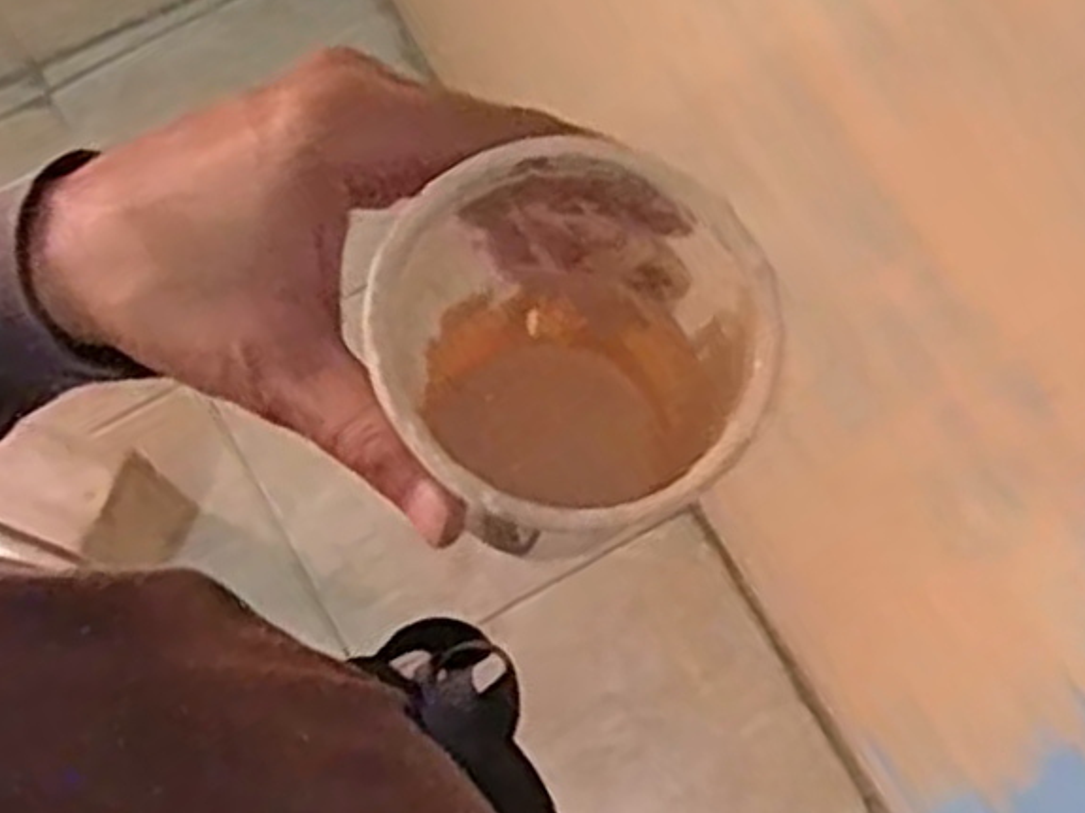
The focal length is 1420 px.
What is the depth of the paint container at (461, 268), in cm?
34.3
